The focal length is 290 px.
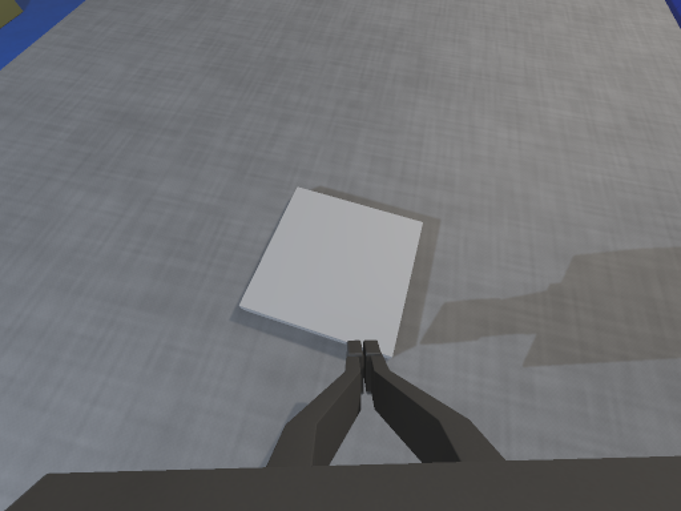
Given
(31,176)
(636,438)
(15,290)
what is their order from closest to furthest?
1. (636,438)
2. (15,290)
3. (31,176)

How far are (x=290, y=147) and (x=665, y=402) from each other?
301mm

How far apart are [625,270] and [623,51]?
295 millimetres

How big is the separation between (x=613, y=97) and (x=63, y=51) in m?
0.556

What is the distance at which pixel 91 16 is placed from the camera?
0.317 m

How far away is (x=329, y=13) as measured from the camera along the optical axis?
1.105 feet

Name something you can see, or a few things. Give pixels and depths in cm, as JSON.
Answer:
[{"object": "tile", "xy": [337, 270], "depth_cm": 18.5}]

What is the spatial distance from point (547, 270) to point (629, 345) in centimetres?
6.2

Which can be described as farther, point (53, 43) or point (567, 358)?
point (53, 43)

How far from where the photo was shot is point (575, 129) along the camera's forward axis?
26.5cm

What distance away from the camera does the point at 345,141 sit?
24.8 centimetres

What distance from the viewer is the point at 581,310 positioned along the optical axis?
18.9 centimetres

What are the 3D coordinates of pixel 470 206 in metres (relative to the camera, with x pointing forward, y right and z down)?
(0.222, 0.101, -0.038)

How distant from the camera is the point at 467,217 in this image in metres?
0.218

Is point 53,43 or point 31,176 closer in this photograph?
point 31,176

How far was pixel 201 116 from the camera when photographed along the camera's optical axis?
0.838 ft

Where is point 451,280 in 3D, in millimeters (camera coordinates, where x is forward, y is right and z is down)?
(195, 76, 17)

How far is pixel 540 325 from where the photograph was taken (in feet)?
0.603
